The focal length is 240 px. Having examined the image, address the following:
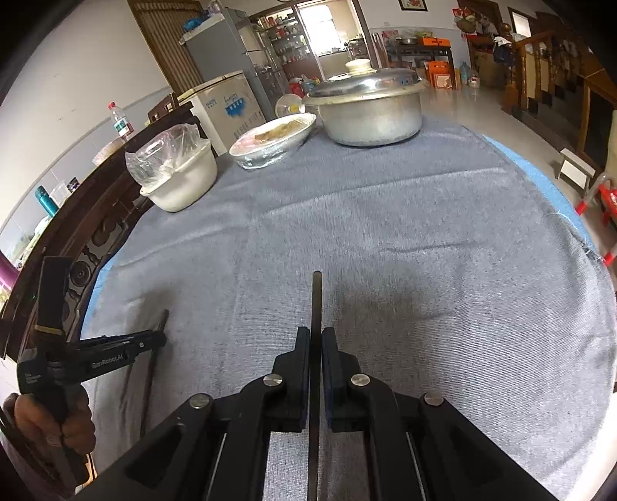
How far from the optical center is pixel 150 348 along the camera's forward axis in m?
0.196

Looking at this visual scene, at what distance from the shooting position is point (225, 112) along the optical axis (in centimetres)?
144.8

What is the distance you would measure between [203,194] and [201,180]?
3.0 centimetres

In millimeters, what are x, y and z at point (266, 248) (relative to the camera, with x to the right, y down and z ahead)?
(-51, -26, 257)

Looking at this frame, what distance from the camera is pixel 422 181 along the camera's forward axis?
0.818 ft

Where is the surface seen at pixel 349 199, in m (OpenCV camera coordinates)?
(0.043, -0.084, 0.263)

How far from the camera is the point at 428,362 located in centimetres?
14.0

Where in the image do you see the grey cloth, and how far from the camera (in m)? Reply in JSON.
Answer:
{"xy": [424, 239], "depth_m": 0.201}

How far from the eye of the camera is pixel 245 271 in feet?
0.806

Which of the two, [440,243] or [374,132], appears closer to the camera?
[440,243]

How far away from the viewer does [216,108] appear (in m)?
1.337

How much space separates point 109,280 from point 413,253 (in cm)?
54.9

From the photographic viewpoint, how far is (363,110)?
27.2cm

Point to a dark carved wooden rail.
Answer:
(96,231)

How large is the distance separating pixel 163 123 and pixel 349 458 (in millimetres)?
896

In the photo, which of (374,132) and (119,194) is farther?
(119,194)

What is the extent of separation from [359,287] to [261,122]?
2486 mm

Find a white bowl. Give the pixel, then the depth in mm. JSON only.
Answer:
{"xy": [181, 181], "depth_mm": 362}

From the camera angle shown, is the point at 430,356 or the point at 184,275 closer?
the point at 430,356

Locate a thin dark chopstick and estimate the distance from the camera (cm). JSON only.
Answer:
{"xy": [317, 297], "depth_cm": 13.7}

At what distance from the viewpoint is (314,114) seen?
0.432 metres

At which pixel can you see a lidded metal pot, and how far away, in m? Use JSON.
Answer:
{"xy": [370, 108], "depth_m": 0.267}
